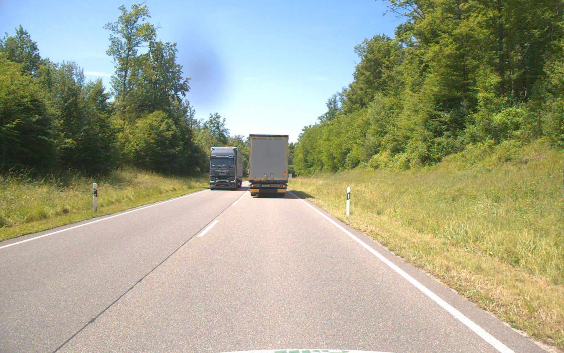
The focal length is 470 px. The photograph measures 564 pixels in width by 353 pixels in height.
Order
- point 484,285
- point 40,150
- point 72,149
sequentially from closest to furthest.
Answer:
point 484,285 → point 40,150 → point 72,149

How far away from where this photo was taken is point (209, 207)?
71.1ft

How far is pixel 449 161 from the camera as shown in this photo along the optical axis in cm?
2501

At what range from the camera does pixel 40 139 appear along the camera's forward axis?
24.6 meters

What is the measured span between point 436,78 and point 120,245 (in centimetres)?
2722

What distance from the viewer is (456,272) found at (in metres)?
7.44

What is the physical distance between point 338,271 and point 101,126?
3160cm

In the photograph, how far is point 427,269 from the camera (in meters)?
7.91

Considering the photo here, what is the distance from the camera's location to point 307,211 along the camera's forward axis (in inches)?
776

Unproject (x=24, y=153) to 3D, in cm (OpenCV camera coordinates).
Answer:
(-1295, -93, 2340)

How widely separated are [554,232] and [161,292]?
26.2ft

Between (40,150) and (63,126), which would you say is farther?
(63,126)

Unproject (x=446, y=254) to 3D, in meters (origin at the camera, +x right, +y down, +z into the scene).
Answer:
(3.11, 1.49, 9.20)

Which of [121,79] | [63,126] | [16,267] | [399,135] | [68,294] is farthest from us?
[121,79]

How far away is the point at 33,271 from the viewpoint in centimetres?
743

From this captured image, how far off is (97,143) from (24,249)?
27982 mm

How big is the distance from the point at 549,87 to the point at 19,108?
23210 millimetres

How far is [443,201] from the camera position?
1836 cm

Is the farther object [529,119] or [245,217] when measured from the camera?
[529,119]

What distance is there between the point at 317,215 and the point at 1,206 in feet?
35.9

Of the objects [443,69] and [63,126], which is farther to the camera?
[443,69]

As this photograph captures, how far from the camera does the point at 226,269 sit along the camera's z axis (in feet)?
25.0

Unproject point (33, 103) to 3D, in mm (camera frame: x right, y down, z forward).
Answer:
(-13171, -3490, 24731)
